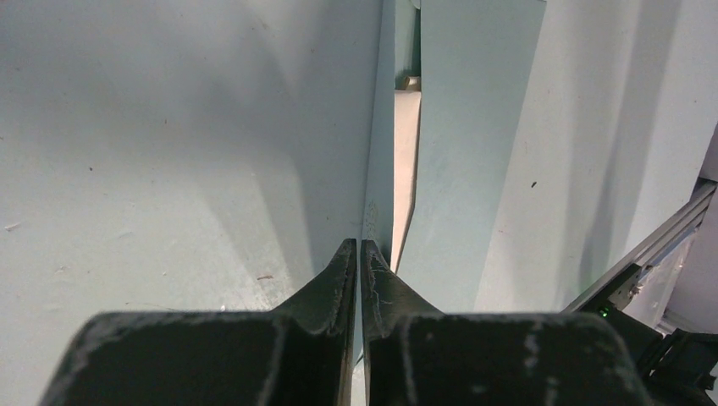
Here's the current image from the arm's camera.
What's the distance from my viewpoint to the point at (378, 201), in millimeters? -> 182 mm
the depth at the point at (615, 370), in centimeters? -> 3.2 cm
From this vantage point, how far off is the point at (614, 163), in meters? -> 0.329 m
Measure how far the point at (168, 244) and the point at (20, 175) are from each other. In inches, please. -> 1.9 in
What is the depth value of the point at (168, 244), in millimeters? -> 141 mm
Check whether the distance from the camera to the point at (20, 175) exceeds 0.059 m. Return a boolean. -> true
